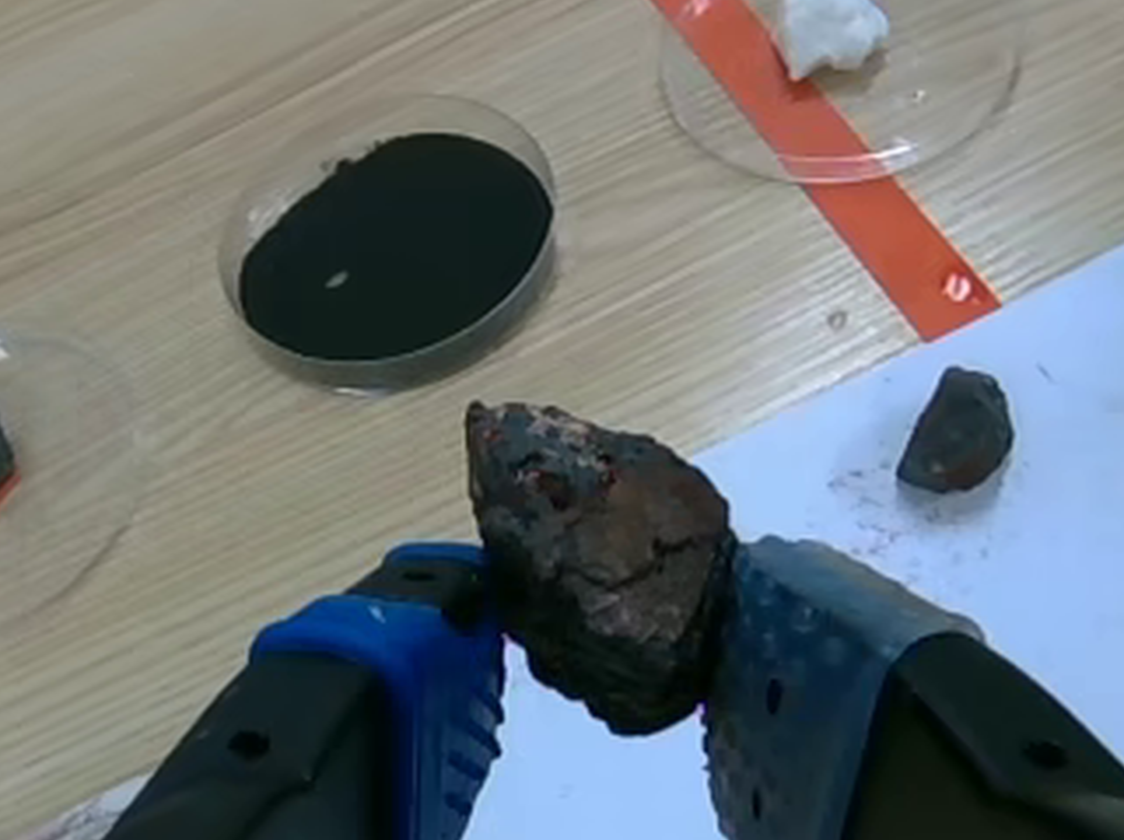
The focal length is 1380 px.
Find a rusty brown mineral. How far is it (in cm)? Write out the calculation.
Location: (604, 530)
Opposite edges: (491, 568), (730, 568)
Span in the image = 730 − 491 = 239 px
Physical span ≈ 2.5 cm
Distance from the camera = focal length × physical span / span in the image = 1380 × 2.5 / 239 = 14.4 cm
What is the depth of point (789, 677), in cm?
12.8
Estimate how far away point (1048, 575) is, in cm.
27.9
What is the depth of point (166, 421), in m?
0.346
